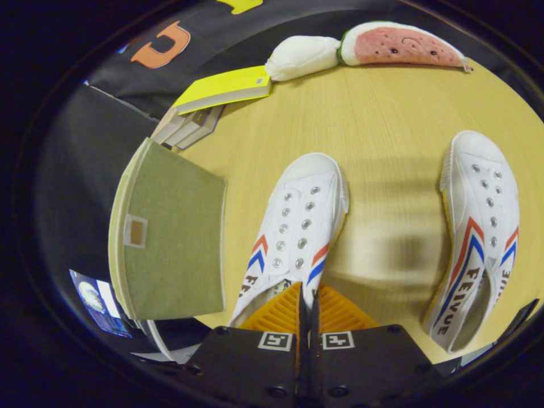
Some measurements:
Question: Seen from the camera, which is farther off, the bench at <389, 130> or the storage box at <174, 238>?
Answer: storage box

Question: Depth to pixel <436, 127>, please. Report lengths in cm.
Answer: 14.0

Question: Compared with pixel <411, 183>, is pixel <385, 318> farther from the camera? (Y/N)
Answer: N

